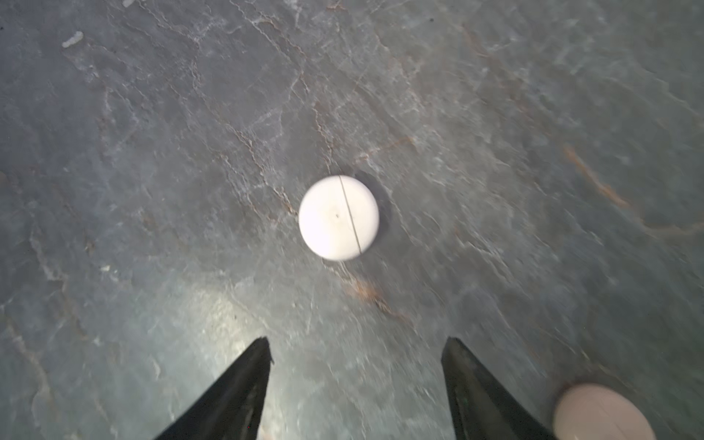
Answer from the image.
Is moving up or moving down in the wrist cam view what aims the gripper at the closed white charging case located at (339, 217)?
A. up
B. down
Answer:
A
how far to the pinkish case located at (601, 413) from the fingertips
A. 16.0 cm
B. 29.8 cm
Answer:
A
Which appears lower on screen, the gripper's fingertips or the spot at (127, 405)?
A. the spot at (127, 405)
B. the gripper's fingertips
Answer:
A
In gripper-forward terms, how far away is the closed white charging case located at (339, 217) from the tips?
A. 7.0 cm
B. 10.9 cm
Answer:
A
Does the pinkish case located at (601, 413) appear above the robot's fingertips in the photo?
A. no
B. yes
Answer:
A
